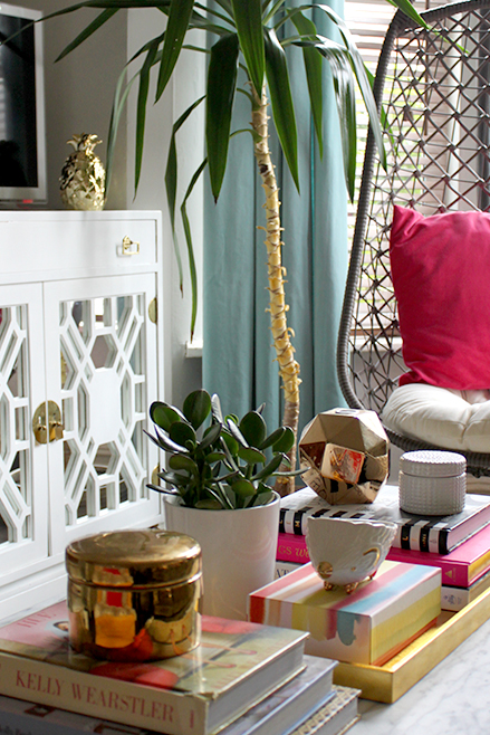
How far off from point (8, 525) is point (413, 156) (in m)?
1.39

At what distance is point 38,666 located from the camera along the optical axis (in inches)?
26.7

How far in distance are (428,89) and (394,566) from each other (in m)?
1.67

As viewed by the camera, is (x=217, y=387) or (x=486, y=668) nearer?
(x=486, y=668)

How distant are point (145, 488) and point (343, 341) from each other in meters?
0.67

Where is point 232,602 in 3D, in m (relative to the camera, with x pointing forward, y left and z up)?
(0.92, 0.01, -0.22)

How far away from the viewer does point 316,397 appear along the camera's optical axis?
2.61 meters

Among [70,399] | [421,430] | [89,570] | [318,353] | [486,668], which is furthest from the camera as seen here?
[318,353]

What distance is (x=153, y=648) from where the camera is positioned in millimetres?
688

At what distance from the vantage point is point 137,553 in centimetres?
70

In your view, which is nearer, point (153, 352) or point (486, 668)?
point (486, 668)

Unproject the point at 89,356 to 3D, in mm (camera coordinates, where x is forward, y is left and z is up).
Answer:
(2236, 354, 25)

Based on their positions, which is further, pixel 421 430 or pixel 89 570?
pixel 421 430

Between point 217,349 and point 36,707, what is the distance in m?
2.02

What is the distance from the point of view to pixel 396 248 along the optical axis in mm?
2140

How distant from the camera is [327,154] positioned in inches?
102

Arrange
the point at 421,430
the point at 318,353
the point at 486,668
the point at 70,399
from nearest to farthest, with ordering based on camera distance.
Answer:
1. the point at 486,668
2. the point at 421,430
3. the point at 70,399
4. the point at 318,353

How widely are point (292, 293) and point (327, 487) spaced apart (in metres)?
1.55

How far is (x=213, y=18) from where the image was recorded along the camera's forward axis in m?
2.66

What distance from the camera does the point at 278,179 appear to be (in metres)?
2.62

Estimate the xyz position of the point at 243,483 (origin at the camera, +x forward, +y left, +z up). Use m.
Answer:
(0.90, 0.00, -0.11)

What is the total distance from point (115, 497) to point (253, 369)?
0.57 meters

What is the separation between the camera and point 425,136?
8.07ft
